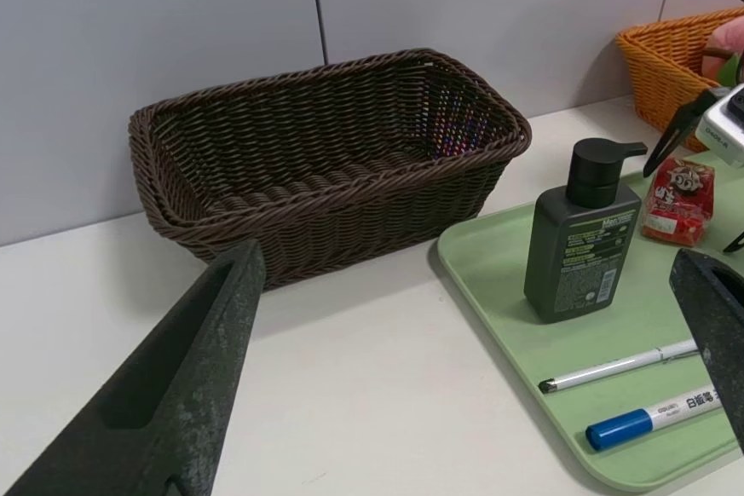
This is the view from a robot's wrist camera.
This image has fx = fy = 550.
Say the red snack packet located at 676,214 is blown leftward. Does it drift toward the middle or the edge of the image? The middle.
Want the blue cap located at 619,429 farther from the image centre? Push it from which side, left or right? Left.
Would the blue cap located at 619,429 be in the half of this photo touching the neighbouring image if the neighbour went on the left? No.
When handing tools across in bottom-to-top image order, which of the dark pump bottle located at 585,212 or the blue cap located at 619,429 passes over first? The blue cap.
Suppose the image is rotated 180 degrees. Which of the blue cap located at 619,429 or the dark pump bottle located at 585,212 would end up nearer the top edge? The blue cap.
Which side edge of the image is the dark pump bottle located at 585,212 close to, left or right? Right.
